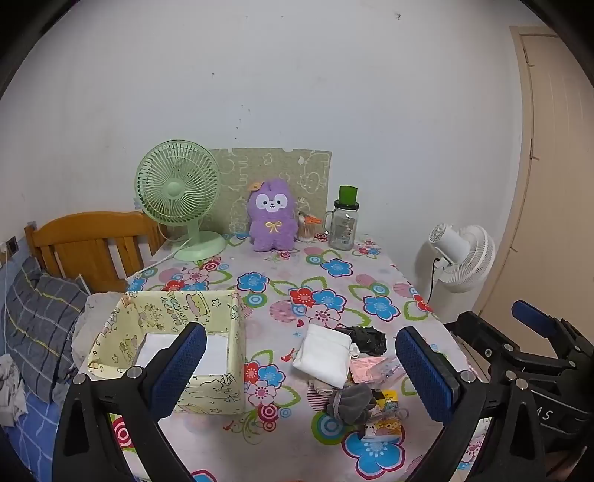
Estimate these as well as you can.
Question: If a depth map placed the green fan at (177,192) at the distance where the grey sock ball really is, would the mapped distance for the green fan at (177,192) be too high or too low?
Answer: too low

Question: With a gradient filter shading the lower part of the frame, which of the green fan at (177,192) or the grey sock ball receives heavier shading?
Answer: the grey sock ball

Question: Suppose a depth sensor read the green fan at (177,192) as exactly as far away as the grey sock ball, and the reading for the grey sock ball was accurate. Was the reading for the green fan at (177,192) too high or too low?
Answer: too low

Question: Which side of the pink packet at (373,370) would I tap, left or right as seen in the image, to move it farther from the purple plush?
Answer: left

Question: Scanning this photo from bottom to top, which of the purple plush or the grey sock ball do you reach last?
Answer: the purple plush

